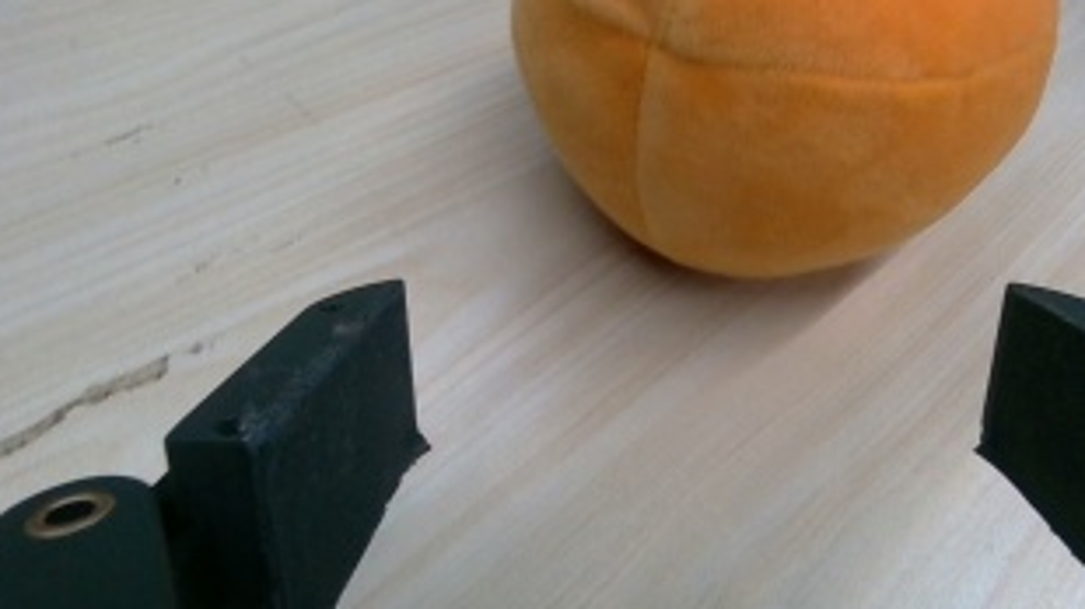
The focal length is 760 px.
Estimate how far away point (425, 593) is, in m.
0.145
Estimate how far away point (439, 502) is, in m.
0.157
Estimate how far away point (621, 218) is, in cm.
17.5
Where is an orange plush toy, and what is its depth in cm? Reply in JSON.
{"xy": [792, 50], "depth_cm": 13.2}
